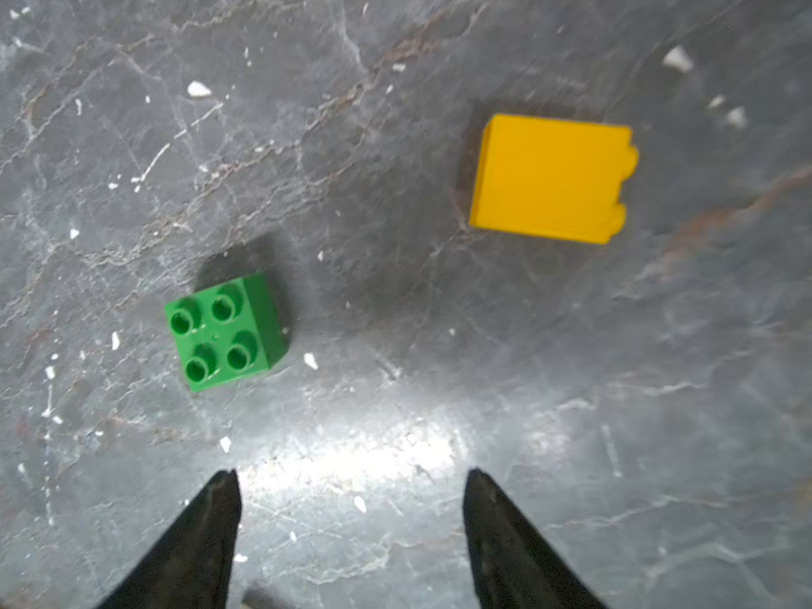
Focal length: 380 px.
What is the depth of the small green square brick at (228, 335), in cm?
12.0
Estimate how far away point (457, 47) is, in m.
0.13
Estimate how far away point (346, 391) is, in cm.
14.5
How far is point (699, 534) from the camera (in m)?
0.13
